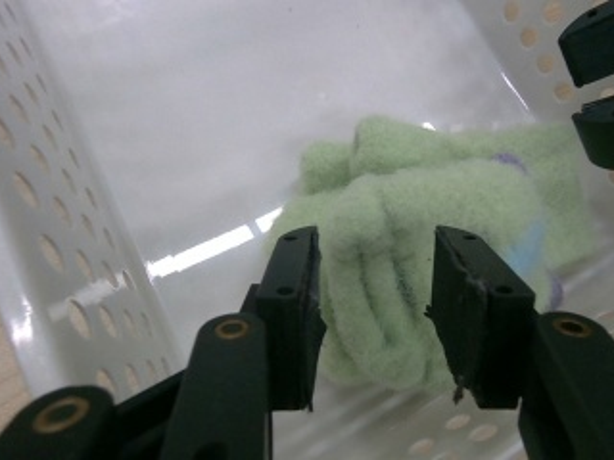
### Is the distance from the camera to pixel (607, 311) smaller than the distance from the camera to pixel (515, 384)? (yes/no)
No.

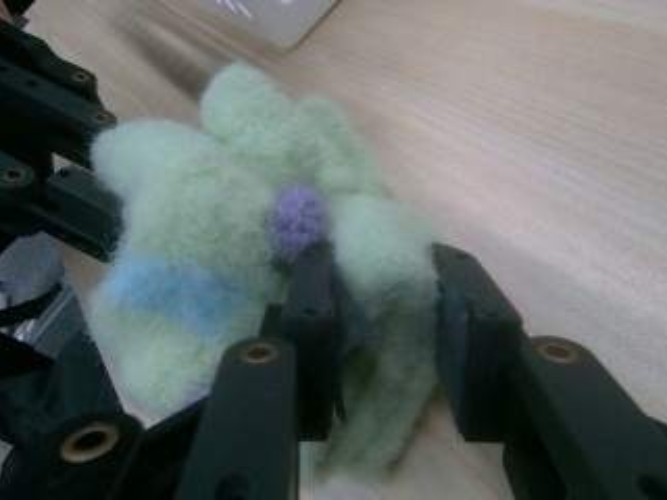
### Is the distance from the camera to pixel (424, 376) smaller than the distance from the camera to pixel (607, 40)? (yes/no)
Yes.

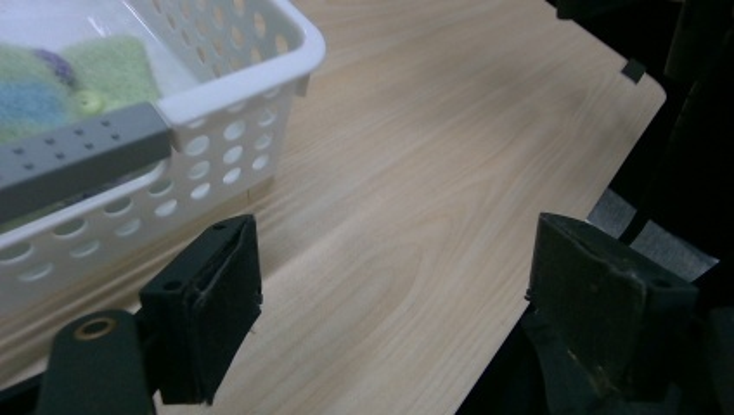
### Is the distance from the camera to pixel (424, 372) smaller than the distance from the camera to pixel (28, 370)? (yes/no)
No.

